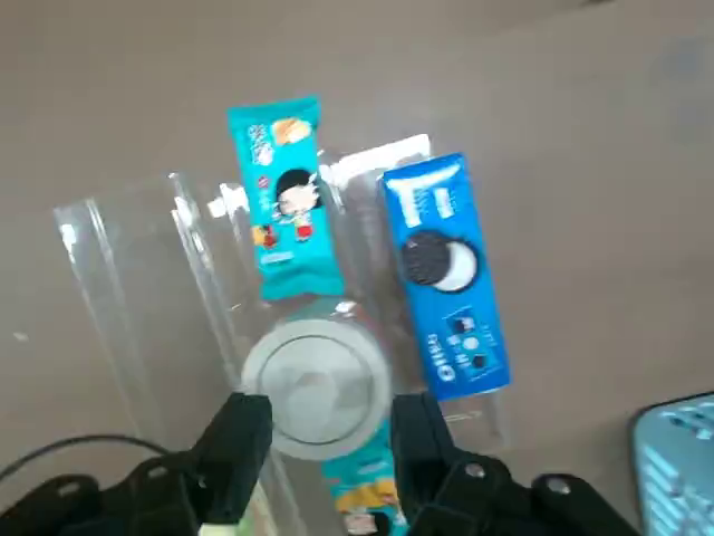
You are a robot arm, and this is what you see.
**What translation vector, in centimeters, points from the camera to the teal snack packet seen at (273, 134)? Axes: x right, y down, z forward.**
(-5.2, -8.3, 25.9)

